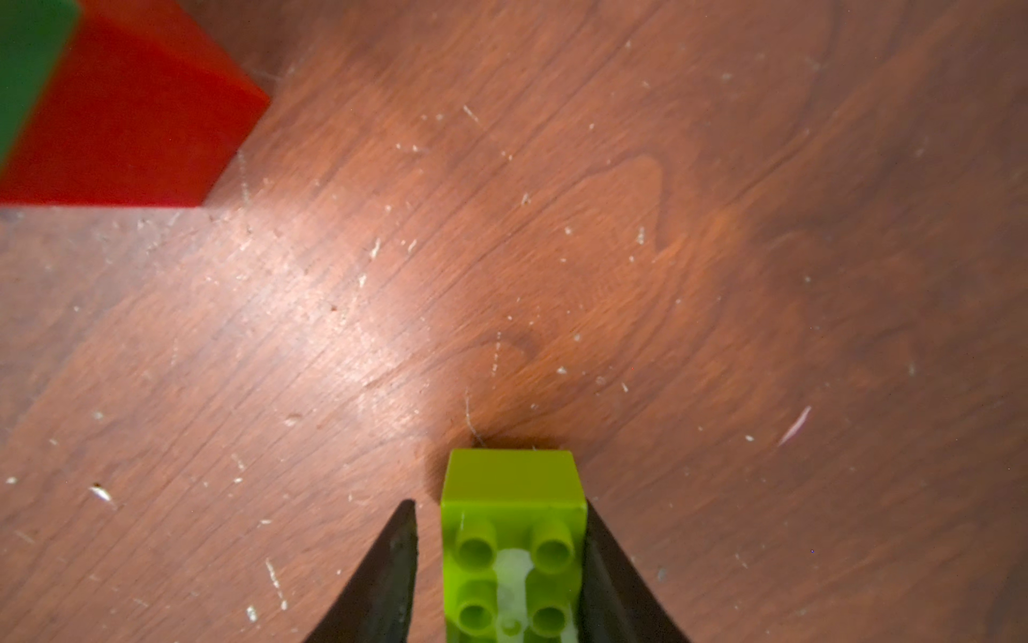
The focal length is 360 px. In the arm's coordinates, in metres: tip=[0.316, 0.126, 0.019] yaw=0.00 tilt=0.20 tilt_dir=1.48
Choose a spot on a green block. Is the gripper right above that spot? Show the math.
Green block: at (512, 503)
Spot straight below the gripper: (499, 520)
Error right in the picture ≈ 0.003 m
Error up in the picture ≈ 0.017 m
Picture right, in the arm's axes = (cos(yaw), sin(yaw)) = (cos(0.00), sin(0.00)) = (1.000, 0.000)
Picture up, in the arm's axes = (-sin(yaw), cos(yaw)) = (0.000, 1.000)
Move = error right * picture right + error up * picture up = 0.003 * (1.000, 0.000) + 0.017 * (0.000, 1.000) = (0.003, 0.017) m
Goal = tip + move = (0.316, 0.126) + (0.003, 0.017) = (0.319, 0.143) m
Distance to move = sqrt(0.003^2 + 0.017^2) = 0.017 m
Lined up (within 0.02 m)? 0.017 < 0.02, so yes
